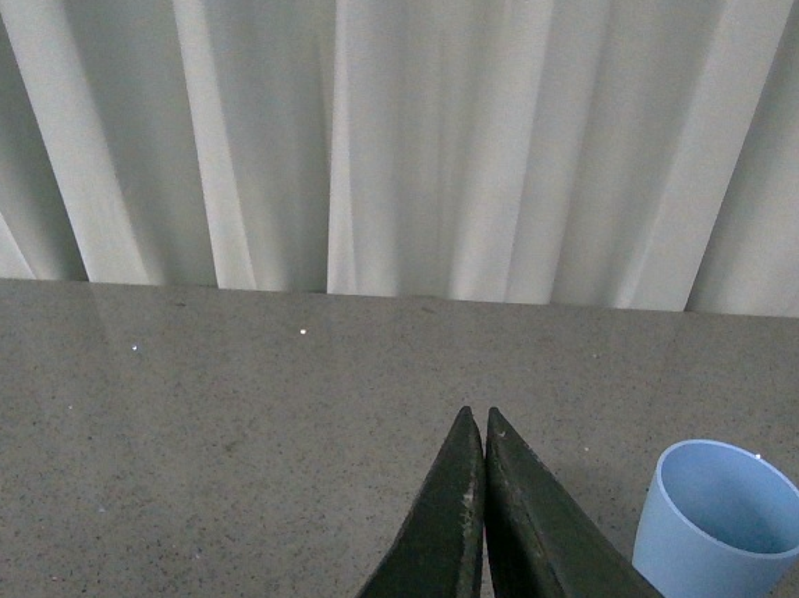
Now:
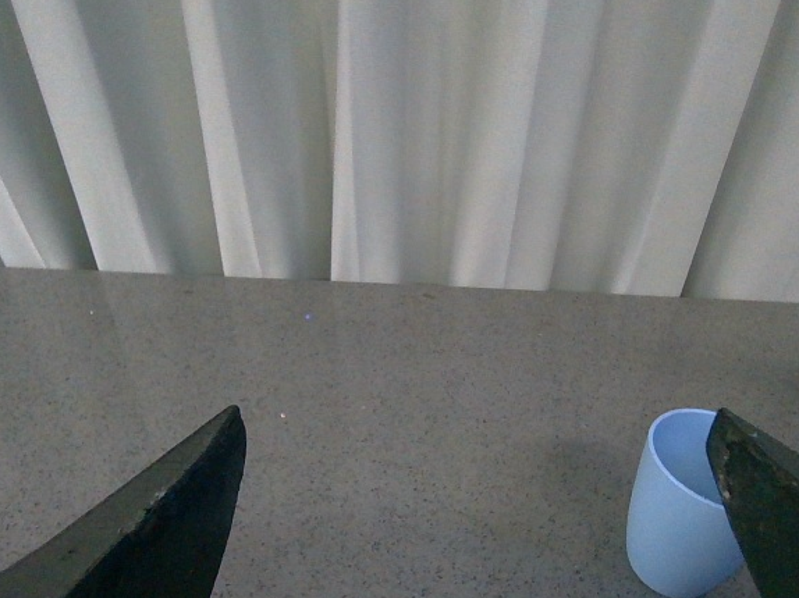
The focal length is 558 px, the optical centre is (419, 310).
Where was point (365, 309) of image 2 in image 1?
[362, 323]
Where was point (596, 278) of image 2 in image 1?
[598, 292]
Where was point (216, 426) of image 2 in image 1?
on the gripper
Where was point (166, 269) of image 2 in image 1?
[158, 280]
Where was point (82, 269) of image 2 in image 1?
[72, 280]
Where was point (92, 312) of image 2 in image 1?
[81, 325]
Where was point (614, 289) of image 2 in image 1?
[617, 304]
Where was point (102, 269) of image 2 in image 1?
[92, 280]
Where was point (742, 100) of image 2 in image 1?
[750, 112]
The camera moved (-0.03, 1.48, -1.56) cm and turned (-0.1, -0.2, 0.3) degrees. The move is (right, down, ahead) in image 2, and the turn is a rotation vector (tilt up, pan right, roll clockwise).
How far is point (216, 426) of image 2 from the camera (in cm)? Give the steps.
Same point in image 1: it moves with the camera, so can't triangulate
Estimated depth ≈ 9.0 cm
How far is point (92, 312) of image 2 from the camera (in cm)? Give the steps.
Same point in image 1: (81, 325)
Lens distortion: small
Corrected for the turn = (81, 325) rotated by (0.1, 0.2, -0.3) degrees = (84, 326)
Disparity in y = 326 - 312 = 14 px
Pixels from centre = 326 - 310 = 16 px
Depth = (focal length · move down - pixels from centre · move ahead) / disparity = (558 · 1.48 - 16 · (-1.56)) / 14 = (825.84 - (-24.96)) / 14 = 850.8 / 14 = 60.8 cm
